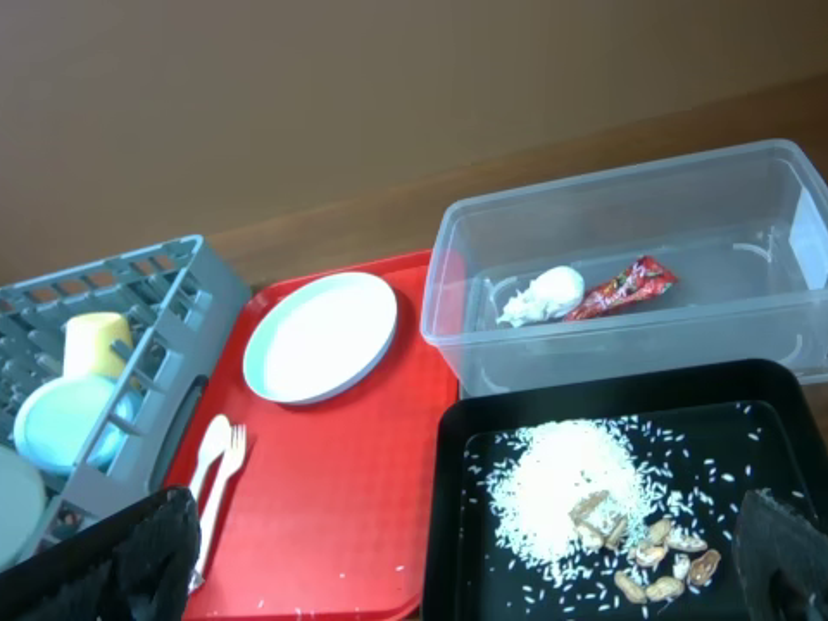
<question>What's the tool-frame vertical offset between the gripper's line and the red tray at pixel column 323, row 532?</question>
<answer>29.3 cm down</answer>
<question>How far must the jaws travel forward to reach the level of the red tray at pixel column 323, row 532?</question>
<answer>About 27.5 cm</answer>
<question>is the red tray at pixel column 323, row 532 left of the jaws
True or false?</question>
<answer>True</answer>
